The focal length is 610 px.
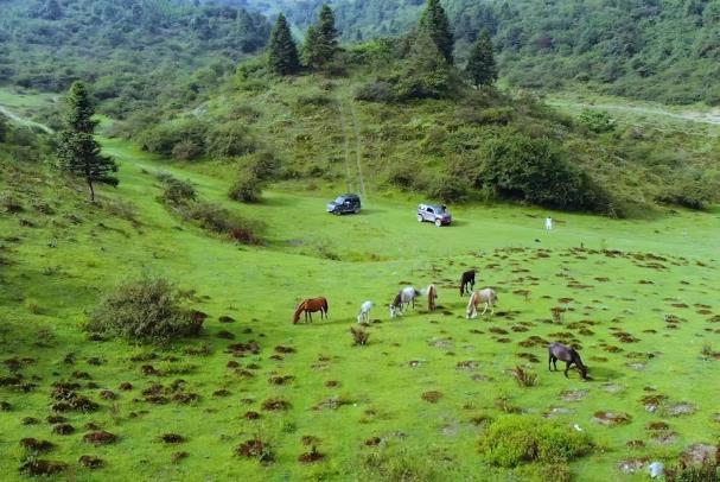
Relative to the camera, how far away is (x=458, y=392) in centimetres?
2008

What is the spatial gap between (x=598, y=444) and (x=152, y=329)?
16950 millimetres

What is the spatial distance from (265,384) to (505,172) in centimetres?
5888

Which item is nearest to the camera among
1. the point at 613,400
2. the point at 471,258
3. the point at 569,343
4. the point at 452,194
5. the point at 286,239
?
the point at 613,400

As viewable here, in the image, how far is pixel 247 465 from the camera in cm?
1598

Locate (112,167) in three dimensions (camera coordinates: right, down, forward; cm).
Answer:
(-2099, -618, 5147)

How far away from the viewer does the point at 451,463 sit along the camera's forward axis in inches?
618

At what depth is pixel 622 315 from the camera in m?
28.9

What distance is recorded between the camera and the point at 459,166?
260ft

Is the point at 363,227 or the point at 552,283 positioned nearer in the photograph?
the point at 552,283

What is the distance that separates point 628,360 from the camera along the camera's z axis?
22328 mm

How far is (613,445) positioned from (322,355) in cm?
1162

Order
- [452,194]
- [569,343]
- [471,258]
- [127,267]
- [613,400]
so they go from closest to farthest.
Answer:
[613,400] → [569,343] → [127,267] → [471,258] → [452,194]

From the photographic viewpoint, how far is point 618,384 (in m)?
20.1

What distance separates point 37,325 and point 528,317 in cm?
2114

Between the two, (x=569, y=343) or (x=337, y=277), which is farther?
(x=337, y=277)

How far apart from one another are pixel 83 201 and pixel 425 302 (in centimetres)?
2832

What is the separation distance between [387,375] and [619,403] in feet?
25.5

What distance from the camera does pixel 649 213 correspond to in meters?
75.6

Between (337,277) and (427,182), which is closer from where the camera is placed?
(337,277)

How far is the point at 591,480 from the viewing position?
1466cm

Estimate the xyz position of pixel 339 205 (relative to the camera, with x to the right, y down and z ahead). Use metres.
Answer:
(-2.15, -3.72, 64.69)

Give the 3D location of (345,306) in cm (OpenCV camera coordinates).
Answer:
(-74, 342, 3156)
